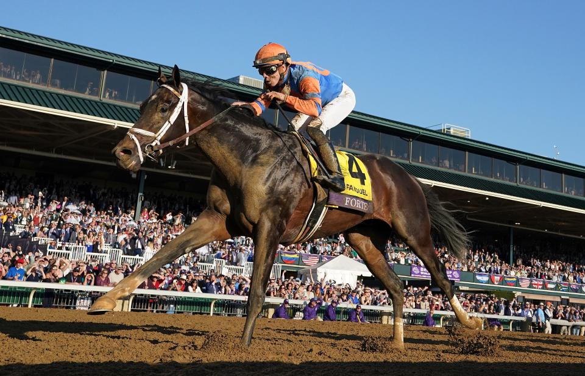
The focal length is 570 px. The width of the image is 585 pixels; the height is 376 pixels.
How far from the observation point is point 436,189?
2778 centimetres

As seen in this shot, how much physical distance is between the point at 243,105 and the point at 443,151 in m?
28.9

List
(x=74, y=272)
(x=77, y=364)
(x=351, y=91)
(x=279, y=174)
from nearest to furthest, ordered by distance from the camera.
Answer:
(x=77, y=364)
(x=279, y=174)
(x=351, y=91)
(x=74, y=272)

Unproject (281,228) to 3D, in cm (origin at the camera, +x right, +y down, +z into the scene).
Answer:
(-11, 38, 539)

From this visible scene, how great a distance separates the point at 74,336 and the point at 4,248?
11216 mm

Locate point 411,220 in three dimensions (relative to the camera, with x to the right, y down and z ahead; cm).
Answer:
(144, 39, 684)

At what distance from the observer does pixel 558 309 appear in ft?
77.7

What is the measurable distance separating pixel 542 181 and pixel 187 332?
3430cm

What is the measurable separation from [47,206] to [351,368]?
20333 mm

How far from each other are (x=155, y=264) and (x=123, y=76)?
67.3 feet

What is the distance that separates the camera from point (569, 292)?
3238cm

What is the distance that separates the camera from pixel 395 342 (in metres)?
6.36

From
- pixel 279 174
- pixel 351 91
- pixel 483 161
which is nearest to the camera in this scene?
pixel 279 174

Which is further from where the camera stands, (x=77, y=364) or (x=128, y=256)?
(x=128, y=256)

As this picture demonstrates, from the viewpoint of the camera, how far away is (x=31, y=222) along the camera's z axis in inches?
758

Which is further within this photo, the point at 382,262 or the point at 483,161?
the point at 483,161

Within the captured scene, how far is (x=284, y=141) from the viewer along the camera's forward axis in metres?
5.68

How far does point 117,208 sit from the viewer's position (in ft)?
81.8

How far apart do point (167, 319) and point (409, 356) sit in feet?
20.2

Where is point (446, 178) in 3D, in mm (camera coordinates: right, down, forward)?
(8102, -513, 29828)

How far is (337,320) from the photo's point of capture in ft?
54.4

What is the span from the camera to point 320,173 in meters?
5.82

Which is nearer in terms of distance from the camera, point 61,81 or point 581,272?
point 61,81
